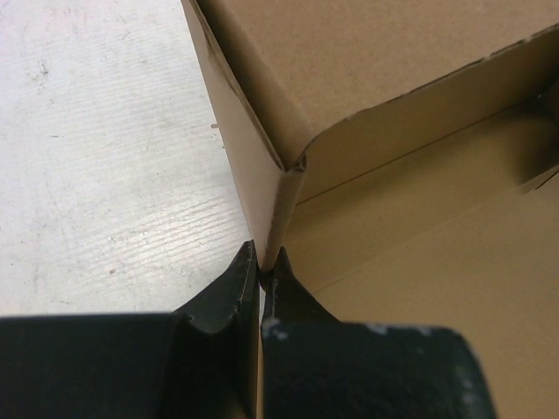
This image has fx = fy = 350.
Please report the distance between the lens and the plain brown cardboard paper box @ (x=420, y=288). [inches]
9.5
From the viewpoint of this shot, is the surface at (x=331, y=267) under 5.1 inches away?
No
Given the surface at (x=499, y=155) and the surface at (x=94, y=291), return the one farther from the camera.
surface at (x=499, y=155)
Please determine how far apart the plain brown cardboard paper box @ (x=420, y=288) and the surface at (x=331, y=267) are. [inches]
2.6
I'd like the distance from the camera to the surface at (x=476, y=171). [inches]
10.2
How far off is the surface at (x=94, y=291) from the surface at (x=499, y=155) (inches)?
12.1
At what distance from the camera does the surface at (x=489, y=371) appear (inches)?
9.4
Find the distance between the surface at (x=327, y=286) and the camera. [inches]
9.2
